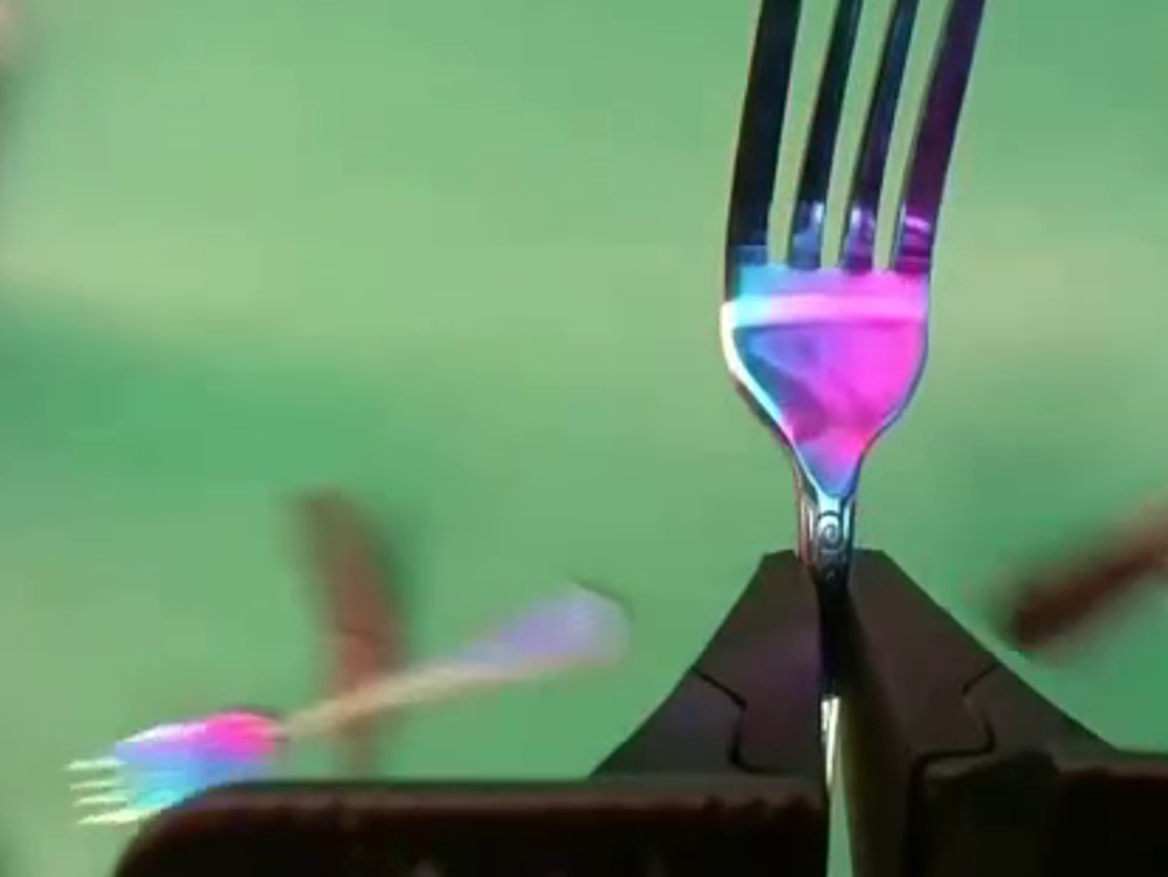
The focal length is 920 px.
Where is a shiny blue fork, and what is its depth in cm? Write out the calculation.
Location: (825, 322)
Edges: (726, 268), (926, 303)
Apparent size = sqrt((926 - 726)**2 + (303 - 268)**2) = 203 px
Real size ~ 2.4 cm
Distance from the camera = focal length * real size / apparent size = 920 * 2.4 / 203 = 10.9 cm
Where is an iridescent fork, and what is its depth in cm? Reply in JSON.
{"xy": [190, 757], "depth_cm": 30.0}
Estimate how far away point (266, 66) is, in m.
0.308
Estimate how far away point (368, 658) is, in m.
0.273
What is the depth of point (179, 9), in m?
0.327
